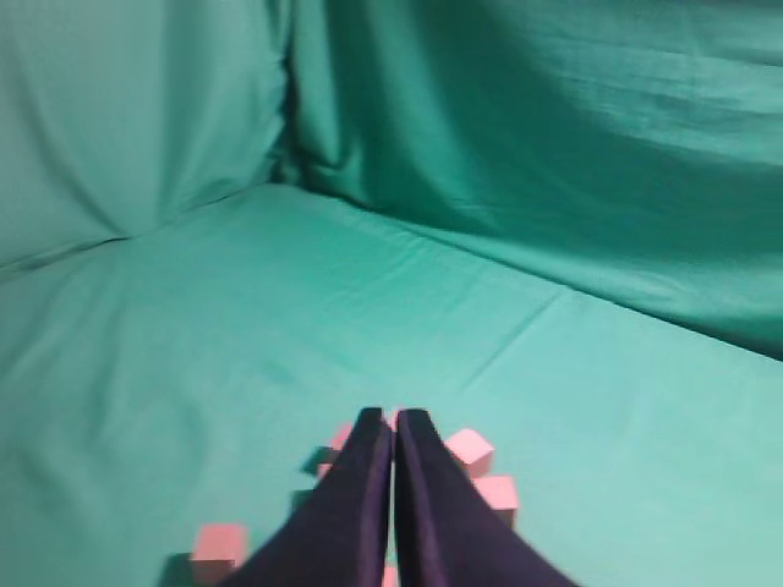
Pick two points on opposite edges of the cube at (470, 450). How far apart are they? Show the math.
Physical size ≈ 4.1 cm
Edges: (455, 434), (490, 470)
Size in pixels = sqrt((490 - 455)^2 + (470 - 434)^2) = 50 px
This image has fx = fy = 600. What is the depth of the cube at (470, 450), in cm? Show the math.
Depth = focal length * physical size / size in pixels = 600 * 4.1 / 50 = 49.2 cm
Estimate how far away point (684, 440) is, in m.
0.553
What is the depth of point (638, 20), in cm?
64.3
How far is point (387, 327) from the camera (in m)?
0.714
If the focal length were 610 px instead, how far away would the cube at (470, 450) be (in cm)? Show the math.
Depth = focal length * physical size / size in pixels = 610 * 4.1 / 50 = 50.0 cm
